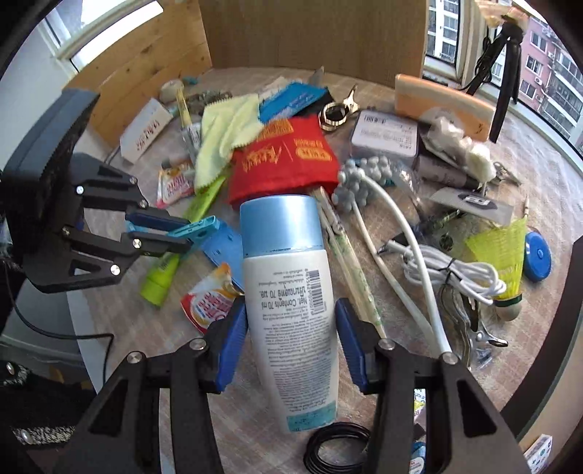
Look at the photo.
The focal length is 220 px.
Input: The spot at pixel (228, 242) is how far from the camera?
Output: 21.3 centimeters.
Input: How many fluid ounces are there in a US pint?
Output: There are 16 US fluid ounces in a US pint.
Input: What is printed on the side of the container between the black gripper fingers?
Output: It has a white label with lines of small dark text and a barcode.
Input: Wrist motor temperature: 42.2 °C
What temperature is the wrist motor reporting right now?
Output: The wrist motor is reporting 42.2 °C.
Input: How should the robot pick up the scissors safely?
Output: By the handles, with the blades kept closed.
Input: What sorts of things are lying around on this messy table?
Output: There is a bottle with a blue cap, a red pouch, white cables, scissors, a yellow-green cloth, a green marker and lots of other small clutter.
